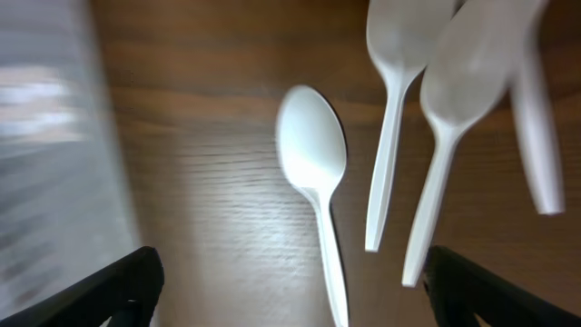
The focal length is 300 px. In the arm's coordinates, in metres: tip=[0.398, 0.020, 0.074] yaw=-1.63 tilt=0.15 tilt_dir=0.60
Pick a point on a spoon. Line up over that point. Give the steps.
Spoon: pixel (311, 149)
Spot straight below the gripper: (301, 177)
Offset right in the picture ≈ 0.005 m
Offset up in the picture ≈ 0.017 m
Picture right, in the arm's axes = (cos(yaw), sin(yaw)) = (cos(-1.63), sin(-1.63)) = (-0.059, -0.998)
Picture up, in the arm's axes = (-sin(yaw), cos(yaw)) = (0.998, -0.059)
Move = offset right · picture right + offset up · picture up = 0.005 · (-0.059, -0.998) + 0.017 · (0.998, -0.059) = (0.017, -0.006) m
Target = tip + move = (0.398, 0.020) + (0.017, -0.006) = (0.415, 0.014) m
Distance to move = √(0.017² + (-0.006)²) = 0.018 m
Lined up before the move (within 0.02 m)? 0.018 < 0.02, so yes
